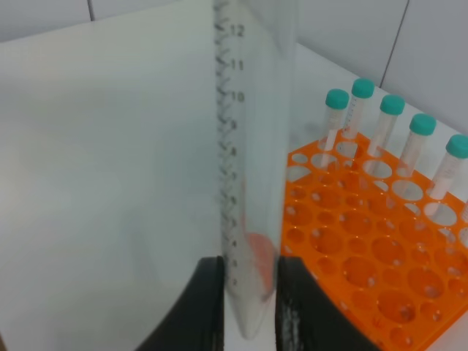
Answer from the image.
- How far should the jaws open to grab the cap at <337, 96>?
- I'd estimate 0.8 in.
- I'd like to know the distance between the test tube at <392, 106> and the cap at <337, 96>.
- 2.7 in
- Along the viewing direction, how far away is the cap at <337, 96>?
- Approximately 17.1 in.
- What distance separates the test tube at <392, 106> from the camera?
- It's about 18.2 in away.
